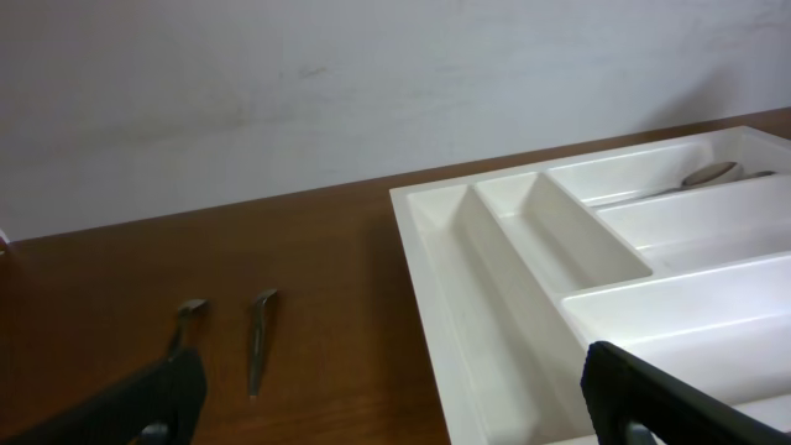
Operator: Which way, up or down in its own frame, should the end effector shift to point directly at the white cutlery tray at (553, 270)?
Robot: Down
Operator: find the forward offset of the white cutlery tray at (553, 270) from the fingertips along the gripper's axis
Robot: 24.6 cm
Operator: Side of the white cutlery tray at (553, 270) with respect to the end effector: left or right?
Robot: Right
